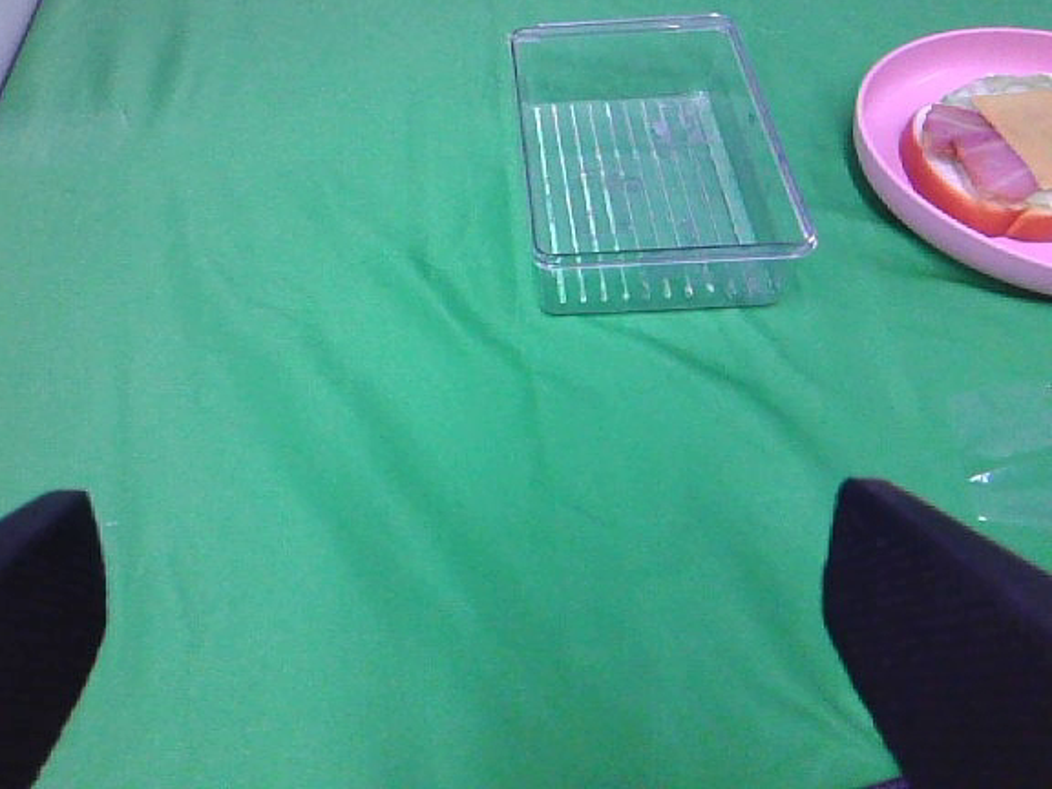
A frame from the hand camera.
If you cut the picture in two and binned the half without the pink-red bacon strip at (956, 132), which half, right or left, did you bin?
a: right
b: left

b: left

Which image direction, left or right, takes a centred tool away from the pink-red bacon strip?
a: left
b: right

a: left

